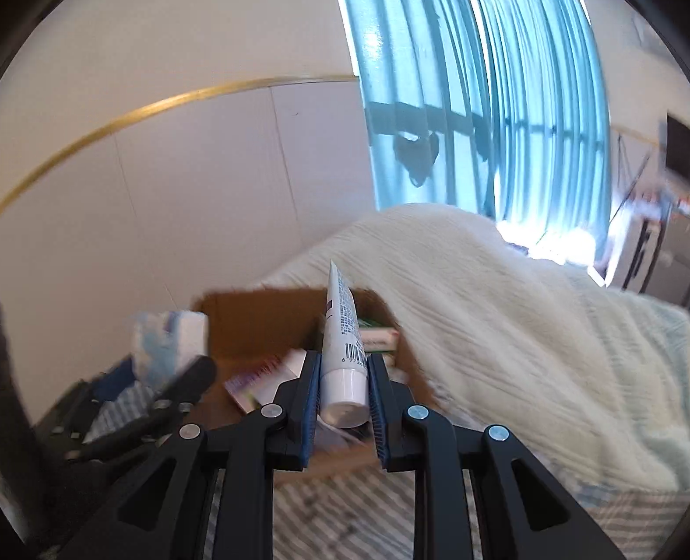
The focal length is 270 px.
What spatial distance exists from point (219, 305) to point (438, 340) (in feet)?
1.180

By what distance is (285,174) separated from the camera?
0.665m

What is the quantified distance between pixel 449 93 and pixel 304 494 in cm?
162.2

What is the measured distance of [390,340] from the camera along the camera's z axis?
328 millimetres

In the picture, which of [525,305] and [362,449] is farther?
[525,305]

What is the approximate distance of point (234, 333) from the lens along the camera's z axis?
1.253 feet

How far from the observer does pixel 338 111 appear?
693 mm

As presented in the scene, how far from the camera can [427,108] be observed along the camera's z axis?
1.045m

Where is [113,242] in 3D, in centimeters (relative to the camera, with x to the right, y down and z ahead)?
(-49.1, -8.6, 41.2)

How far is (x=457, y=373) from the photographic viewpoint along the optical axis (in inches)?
15.32

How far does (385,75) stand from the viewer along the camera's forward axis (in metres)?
0.843

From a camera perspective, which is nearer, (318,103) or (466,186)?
(318,103)

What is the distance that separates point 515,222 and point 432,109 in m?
1.491

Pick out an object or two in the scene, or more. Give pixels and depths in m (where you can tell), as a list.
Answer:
- tissue packet (169, 347): 0.123 m
- round white cap (344, 399)
- gold trim strip (149, 112): 0.366 m
- cream textured blanket (497, 312): 0.482 m
- green-and-white carton (378, 338): 0.321 m
- white-and-purple carton (265, 377): 0.364 m

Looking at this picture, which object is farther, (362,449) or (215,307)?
(215,307)

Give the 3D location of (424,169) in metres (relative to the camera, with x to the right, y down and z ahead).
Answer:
(0.378, -0.532, 1.176)

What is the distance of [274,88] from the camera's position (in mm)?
540

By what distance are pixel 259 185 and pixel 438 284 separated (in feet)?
1.595
